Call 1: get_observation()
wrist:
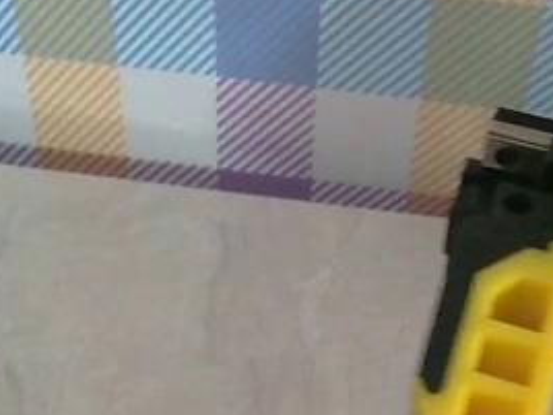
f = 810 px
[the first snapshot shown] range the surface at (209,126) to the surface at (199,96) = 30 mm.
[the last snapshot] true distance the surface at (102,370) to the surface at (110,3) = 342 mm.
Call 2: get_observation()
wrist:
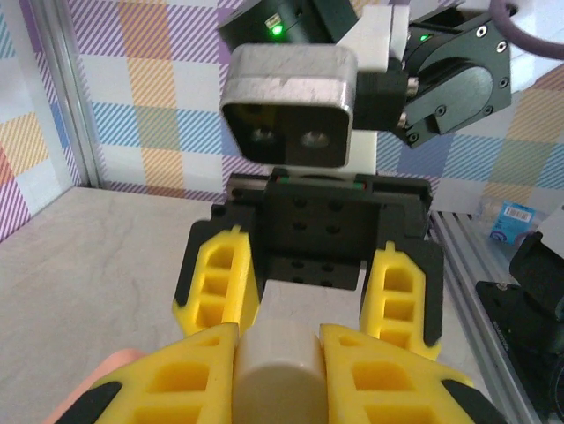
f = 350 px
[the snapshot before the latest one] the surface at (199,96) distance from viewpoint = 735 mm.
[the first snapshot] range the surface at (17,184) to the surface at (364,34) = 315 mm.
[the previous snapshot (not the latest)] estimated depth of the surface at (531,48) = 651 mm.
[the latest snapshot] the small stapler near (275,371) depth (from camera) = 69 mm.
